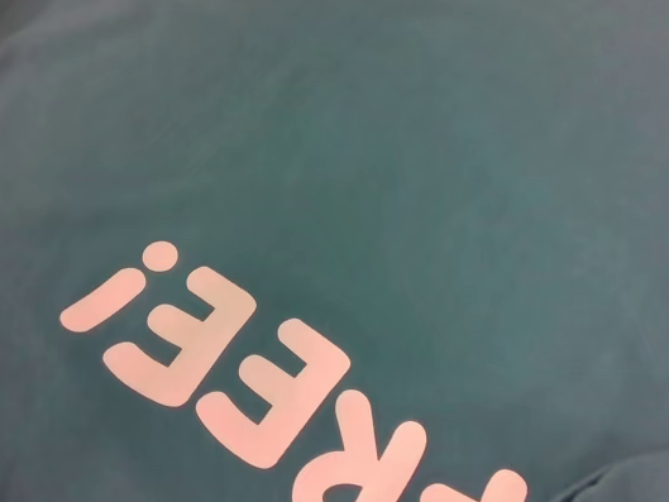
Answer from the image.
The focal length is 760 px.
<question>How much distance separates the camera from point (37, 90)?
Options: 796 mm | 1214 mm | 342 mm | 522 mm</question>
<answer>342 mm</answer>
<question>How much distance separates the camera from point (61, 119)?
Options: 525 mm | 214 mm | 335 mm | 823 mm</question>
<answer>335 mm</answer>
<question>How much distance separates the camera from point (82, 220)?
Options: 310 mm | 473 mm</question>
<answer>310 mm</answer>
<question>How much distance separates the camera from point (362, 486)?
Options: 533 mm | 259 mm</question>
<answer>259 mm</answer>
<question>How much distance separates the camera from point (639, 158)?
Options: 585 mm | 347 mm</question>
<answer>347 mm</answer>
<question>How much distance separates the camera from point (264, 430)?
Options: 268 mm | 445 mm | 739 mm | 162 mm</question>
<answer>268 mm</answer>
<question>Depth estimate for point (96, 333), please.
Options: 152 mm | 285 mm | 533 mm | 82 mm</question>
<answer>285 mm</answer>
